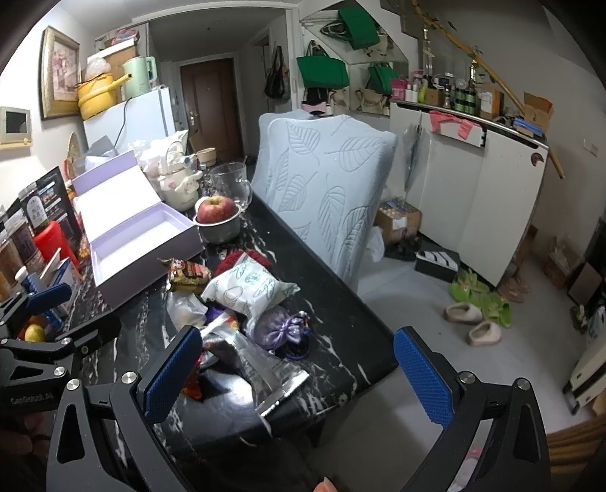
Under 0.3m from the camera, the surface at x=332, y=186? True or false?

False

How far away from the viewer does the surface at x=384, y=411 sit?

0.735m

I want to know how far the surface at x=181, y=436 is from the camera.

0.169m

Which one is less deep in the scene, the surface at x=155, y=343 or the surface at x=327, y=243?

The surface at x=155, y=343

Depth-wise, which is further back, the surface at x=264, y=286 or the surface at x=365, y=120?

The surface at x=365, y=120

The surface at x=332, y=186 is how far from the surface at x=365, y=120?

2.040m

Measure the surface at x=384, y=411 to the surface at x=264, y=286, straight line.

0.843m

